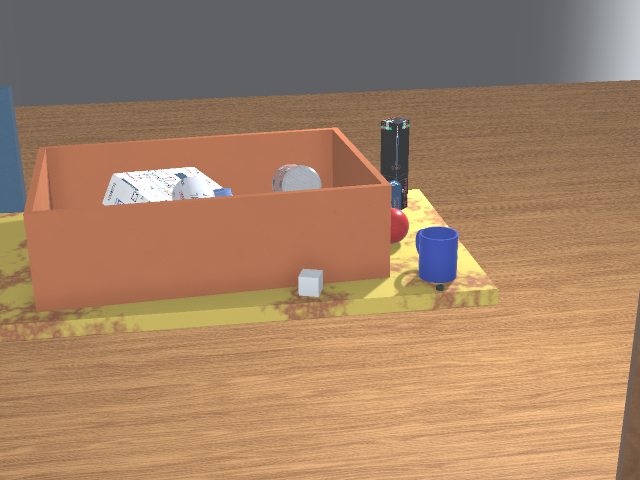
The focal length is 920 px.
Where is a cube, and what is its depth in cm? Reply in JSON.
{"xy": [310, 282], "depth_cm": 154.4}
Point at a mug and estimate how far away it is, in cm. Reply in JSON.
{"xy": [437, 254], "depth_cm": 158.0}
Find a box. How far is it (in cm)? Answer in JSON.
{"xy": [396, 153], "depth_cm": 188.3}
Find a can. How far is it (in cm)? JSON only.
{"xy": [295, 178], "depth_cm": 167.9}
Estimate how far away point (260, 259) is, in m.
1.559
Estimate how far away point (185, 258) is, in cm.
152.9
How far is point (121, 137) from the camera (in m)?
5.354
